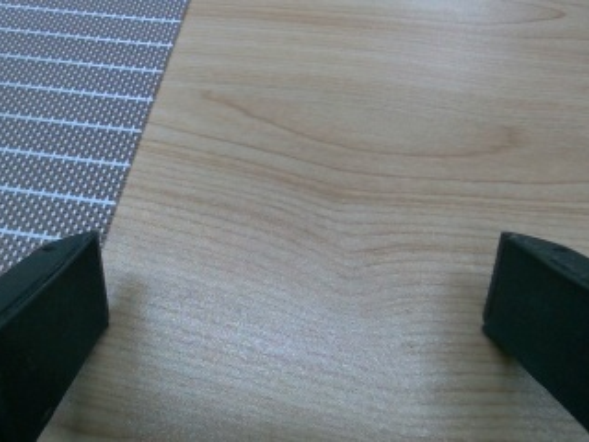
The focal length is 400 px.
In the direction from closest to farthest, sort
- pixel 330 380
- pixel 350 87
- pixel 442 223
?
pixel 330 380 < pixel 442 223 < pixel 350 87

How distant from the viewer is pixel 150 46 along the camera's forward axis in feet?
0.446

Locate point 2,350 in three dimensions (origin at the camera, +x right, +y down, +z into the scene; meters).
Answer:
(-0.041, 0.018, 0.052)

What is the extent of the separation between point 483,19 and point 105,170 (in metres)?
0.144

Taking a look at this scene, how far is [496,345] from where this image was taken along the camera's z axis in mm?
99

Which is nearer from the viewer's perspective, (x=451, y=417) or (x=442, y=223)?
(x=451, y=417)

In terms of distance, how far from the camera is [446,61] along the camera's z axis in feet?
0.465

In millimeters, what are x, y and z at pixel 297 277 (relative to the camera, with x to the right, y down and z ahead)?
(0, 14, 102)

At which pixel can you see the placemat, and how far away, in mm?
(10,118), 118 mm

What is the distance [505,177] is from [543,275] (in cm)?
5.3

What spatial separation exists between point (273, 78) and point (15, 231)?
0.091 m

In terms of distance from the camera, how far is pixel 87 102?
0.403ft

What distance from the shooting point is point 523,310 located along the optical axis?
0.265ft

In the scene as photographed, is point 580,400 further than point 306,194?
No

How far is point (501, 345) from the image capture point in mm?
97

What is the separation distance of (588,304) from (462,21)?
0.122 metres

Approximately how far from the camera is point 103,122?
0.120 m

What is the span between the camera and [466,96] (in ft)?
0.443

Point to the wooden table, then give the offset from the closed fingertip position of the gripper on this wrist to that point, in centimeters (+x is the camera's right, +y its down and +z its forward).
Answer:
(385,139), offset (2.9, -3.3, 1.2)
